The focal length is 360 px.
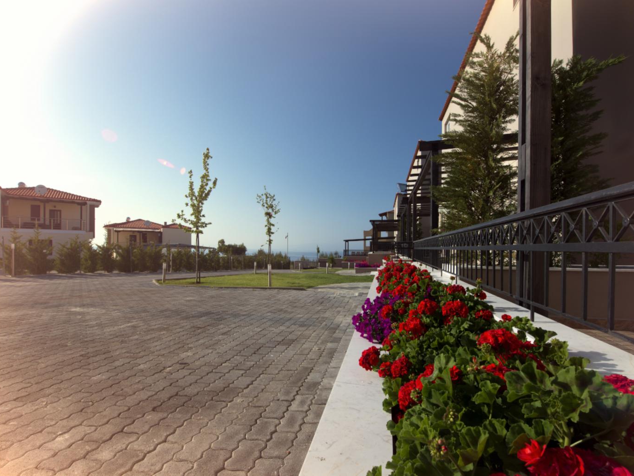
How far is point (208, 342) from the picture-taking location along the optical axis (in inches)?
241

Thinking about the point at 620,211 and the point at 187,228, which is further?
the point at 187,228

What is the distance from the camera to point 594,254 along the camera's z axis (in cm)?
764

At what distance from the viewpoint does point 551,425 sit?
31.9 inches

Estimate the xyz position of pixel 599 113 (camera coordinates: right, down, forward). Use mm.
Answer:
(6042, -2660, 7587)

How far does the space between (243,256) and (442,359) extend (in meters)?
36.9

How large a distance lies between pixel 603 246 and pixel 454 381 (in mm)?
1328

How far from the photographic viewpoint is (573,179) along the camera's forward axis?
7346mm

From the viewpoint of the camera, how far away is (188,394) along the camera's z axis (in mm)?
3849

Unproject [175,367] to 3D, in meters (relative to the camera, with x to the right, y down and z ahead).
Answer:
(-1.89, 1.73, 4.78)

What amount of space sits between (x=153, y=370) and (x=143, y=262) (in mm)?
26903

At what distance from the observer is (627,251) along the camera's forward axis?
172 centimetres

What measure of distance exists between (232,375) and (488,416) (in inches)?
157

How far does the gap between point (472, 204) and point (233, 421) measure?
761 cm

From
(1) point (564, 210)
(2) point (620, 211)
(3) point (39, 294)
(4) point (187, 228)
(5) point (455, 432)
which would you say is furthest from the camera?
(4) point (187, 228)

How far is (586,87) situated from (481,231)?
6556 mm

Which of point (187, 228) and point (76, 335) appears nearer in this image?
point (76, 335)

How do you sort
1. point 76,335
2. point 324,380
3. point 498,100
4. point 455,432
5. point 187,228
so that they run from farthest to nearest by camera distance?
point 187,228 > point 498,100 > point 76,335 > point 324,380 > point 455,432

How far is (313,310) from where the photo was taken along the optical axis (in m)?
9.69

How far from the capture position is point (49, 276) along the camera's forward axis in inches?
895

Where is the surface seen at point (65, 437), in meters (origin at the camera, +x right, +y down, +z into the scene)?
(-2.03, 1.61, 2.90)

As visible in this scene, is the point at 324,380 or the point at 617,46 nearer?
the point at 324,380

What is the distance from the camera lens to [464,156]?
8.81 metres
